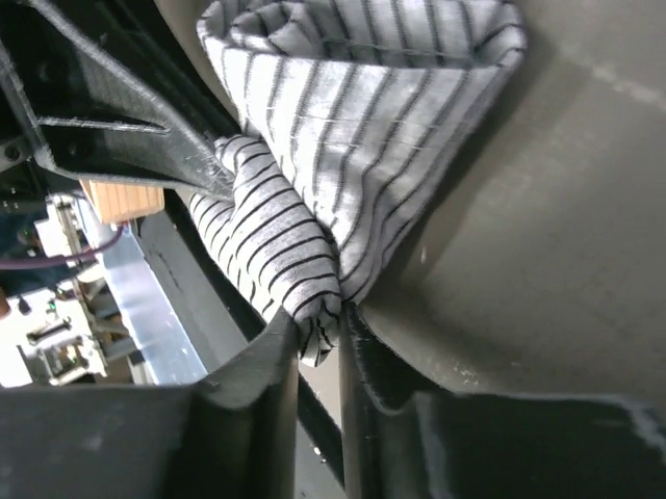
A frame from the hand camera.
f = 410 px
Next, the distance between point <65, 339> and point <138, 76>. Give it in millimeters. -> 3288
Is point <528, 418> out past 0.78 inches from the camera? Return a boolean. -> True
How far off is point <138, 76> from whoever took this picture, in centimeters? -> 13.6
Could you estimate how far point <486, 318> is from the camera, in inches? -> 4.2
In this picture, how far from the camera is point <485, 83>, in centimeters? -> 7.2
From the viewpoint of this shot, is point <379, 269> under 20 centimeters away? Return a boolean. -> True
